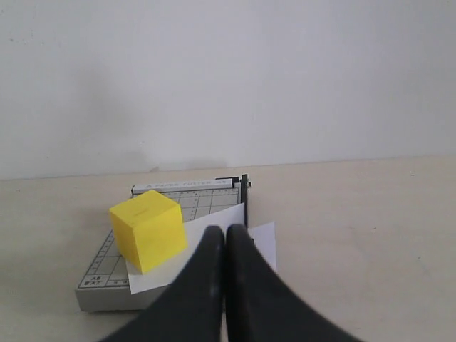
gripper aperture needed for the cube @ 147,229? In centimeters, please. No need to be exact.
Around 9 cm

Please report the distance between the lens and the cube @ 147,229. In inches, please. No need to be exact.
Around 15 in

